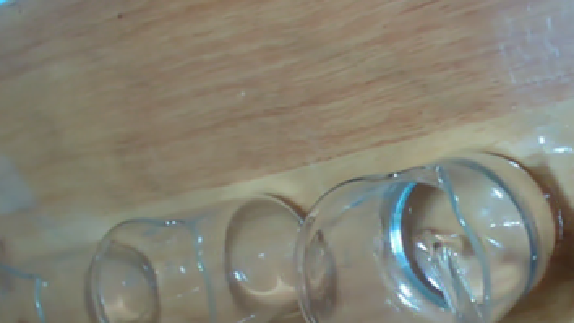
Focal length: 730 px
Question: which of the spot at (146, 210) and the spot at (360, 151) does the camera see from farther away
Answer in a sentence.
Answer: Of the two, the spot at (146, 210) and the spot at (360, 151), the farther is the spot at (146, 210).

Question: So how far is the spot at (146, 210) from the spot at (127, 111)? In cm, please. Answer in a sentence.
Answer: From the spot at (146, 210) to the spot at (127, 111) it is 6.7 centimetres.

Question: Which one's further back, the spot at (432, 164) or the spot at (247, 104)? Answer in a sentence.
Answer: Checking the spot at (432, 164) against the spot at (247, 104), the farther from the camera turns out to be the spot at (247, 104).

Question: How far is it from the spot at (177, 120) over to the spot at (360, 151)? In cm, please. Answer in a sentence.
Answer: The spot at (360, 151) lies at a distance from the spot at (177, 120) of about 13.4 centimetres.

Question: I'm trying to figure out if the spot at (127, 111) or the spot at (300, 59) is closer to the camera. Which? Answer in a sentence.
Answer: When the spot at (127, 111) and the spot at (300, 59) are compared by distance to the camera, the closer is the spot at (300, 59).

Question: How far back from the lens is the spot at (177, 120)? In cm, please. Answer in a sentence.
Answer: The camera sees the spot at (177, 120) at a depth of 48.0 centimetres.

